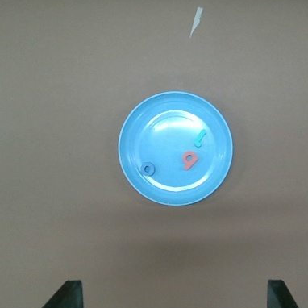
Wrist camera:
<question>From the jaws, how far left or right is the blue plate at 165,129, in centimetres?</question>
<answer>4.4 left</answer>
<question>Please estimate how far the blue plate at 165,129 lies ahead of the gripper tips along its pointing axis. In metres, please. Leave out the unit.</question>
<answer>0.400</answer>
